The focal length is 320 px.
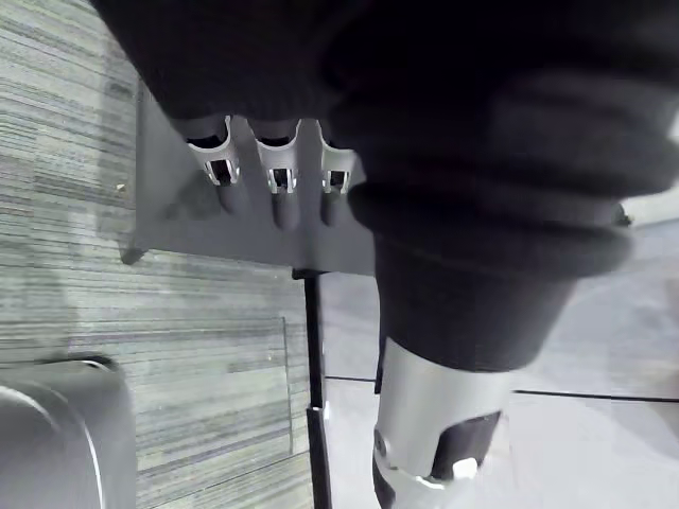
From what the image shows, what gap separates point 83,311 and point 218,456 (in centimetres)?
36.3

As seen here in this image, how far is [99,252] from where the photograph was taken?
0.546m

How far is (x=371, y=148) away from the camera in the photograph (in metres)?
0.068

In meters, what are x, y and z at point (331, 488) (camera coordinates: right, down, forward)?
(-0.039, 0.527, 0.757)

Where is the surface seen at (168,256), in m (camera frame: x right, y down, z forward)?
(-0.349, -0.017, 0.623)

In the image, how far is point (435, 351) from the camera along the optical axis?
0.259 feet

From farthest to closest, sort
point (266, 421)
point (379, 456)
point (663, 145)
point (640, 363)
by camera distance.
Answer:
point (266, 421), point (640, 363), point (379, 456), point (663, 145)

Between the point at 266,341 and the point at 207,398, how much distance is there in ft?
0.547

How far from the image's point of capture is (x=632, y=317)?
416 millimetres

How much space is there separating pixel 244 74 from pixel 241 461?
0.767m

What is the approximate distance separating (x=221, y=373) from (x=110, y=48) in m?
0.675

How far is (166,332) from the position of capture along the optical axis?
1.964 feet

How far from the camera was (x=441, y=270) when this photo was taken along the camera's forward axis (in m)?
0.063

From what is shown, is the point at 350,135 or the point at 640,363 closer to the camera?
the point at 350,135

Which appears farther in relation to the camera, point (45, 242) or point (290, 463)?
point (290, 463)

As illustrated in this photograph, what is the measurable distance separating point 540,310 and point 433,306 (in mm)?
25

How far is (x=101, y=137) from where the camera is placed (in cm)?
57.9

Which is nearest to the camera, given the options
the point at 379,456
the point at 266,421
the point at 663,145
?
the point at 663,145

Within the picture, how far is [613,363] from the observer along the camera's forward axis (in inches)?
16.69

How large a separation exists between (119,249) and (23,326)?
170 mm

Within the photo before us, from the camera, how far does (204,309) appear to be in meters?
0.657

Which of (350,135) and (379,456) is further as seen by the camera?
(379,456)

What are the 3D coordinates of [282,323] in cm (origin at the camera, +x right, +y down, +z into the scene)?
(-16.1, 14.6, 78.8)
